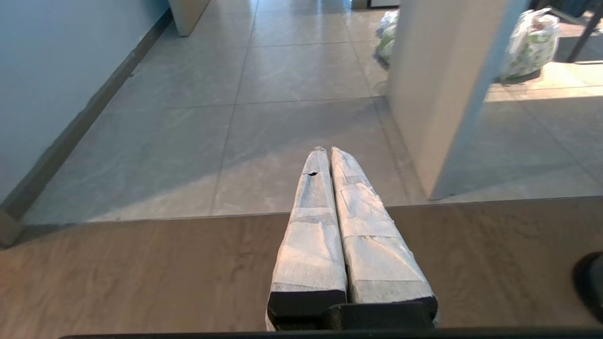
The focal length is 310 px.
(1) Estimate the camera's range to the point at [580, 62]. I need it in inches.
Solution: 60.2 inches
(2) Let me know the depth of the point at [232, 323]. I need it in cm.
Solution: 71.1 centimetres
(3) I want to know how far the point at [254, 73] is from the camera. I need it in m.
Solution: 1.571 metres
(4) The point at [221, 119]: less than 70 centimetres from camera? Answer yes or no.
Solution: No
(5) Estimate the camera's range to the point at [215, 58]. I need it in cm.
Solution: 171.7 centimetres
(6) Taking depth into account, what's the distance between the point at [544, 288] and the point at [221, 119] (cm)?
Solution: 119.5 centimetres
